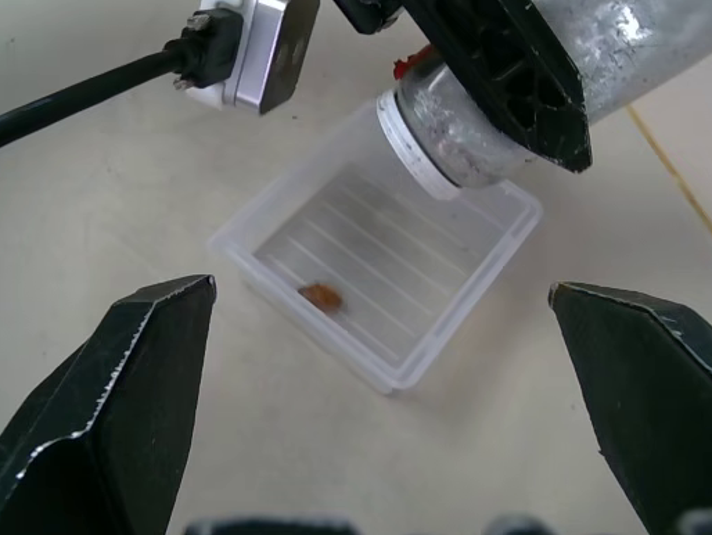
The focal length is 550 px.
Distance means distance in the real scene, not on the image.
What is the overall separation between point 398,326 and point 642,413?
171 millimetres

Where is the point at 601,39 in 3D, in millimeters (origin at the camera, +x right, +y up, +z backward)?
(68, 63, -150)

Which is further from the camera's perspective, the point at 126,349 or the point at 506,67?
the point at 506,67

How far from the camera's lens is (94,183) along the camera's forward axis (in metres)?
0.251

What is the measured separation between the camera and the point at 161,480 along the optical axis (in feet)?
0.245

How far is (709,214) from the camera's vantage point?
303mm

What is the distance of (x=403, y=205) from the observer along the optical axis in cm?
27.9

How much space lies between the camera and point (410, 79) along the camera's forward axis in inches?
6.81

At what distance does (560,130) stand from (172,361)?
12.0 cm

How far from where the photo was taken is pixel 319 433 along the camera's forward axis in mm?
221

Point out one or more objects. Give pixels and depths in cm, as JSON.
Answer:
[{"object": "box", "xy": [377, 327], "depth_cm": 24.7}]

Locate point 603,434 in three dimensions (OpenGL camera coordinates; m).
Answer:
(0.040, -0.027, -0.090)

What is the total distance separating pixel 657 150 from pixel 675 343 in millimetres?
293

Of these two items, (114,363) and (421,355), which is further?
(421,355)

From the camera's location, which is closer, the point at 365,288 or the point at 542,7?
the point at 542,7

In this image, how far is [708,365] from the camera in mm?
68

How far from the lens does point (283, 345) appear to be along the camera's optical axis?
23.7cm

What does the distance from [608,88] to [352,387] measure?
146 mm
